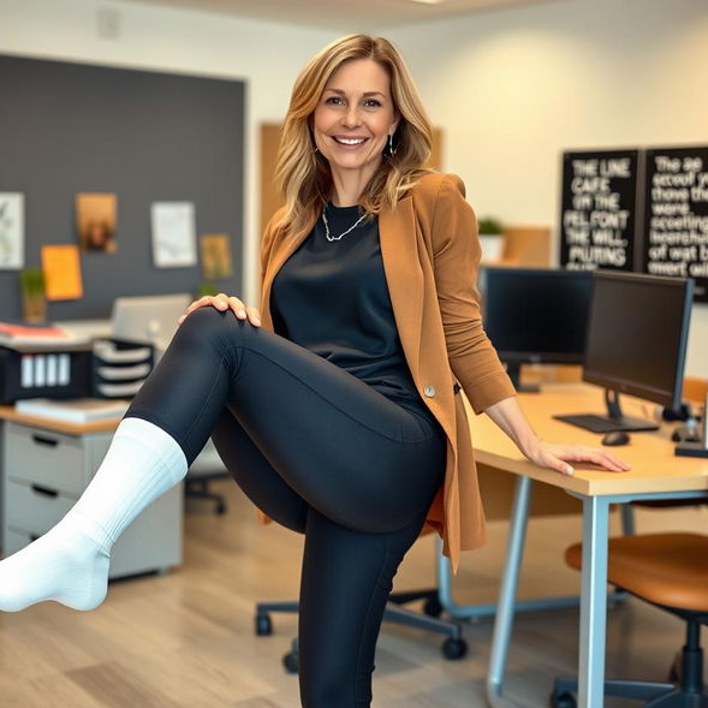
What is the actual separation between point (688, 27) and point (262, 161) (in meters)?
2.65

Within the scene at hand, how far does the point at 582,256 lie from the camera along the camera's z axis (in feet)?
21.1

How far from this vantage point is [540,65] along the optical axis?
259 inches

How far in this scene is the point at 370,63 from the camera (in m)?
2.01

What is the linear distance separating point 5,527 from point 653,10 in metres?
4.07

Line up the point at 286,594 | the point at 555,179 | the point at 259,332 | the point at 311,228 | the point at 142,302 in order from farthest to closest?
1. the point at 555,179
2. the point at 142,302
3. the point at 286,594
4. the point at 311,228
5. the point at 259,332

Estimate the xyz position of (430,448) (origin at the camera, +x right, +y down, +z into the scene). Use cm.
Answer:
(13, 16, 197)

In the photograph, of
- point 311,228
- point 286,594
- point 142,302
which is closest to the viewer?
point 311,228

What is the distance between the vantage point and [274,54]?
23.4 ft

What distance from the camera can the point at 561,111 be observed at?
256 inches

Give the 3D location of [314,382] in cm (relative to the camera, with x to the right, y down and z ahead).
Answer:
(-6, 5, 181)

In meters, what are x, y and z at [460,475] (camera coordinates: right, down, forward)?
(0.19, 0.22, 2.05)

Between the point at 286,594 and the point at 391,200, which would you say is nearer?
the point at 391,200

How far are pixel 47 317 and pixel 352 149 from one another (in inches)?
180

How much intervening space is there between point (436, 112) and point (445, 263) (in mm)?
5397

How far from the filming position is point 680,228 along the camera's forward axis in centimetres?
589

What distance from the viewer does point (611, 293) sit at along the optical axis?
3.55 m

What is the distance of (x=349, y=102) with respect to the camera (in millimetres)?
2020

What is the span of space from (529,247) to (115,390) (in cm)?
296

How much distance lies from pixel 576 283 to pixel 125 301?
219 cm

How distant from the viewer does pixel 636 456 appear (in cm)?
289

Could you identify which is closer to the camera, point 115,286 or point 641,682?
point 641,682

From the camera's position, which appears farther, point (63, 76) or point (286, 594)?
point (63, 76)
